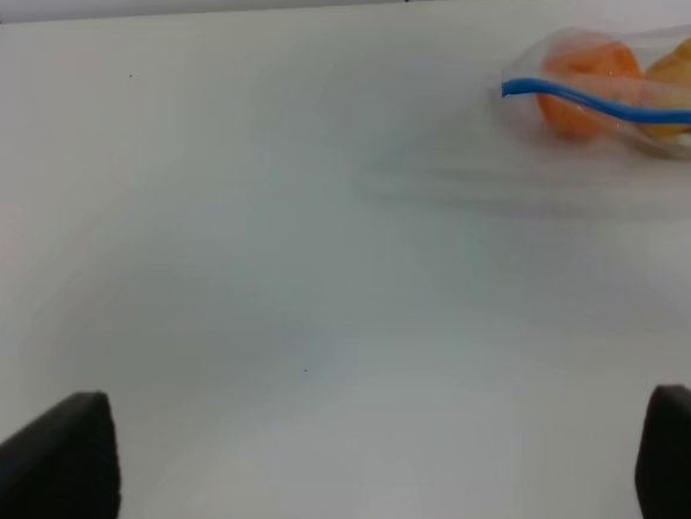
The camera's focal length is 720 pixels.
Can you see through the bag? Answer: Yes, the bag is see-through.
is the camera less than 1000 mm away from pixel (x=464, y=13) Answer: yes
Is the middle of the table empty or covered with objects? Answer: Empty
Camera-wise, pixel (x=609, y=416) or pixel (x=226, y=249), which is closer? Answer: pixel (x=609, y=416)
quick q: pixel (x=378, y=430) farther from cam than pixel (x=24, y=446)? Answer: yes
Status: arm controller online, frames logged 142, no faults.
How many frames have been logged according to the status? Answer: 142 frames
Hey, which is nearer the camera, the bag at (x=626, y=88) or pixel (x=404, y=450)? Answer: pixel (x=404, y=450)
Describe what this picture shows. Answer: A mostly bare white tabletop with a clear, blue-edged plastic bag holding an orange item and a yellowish item at the upper right, and dark gripper fingers at the lower corners.
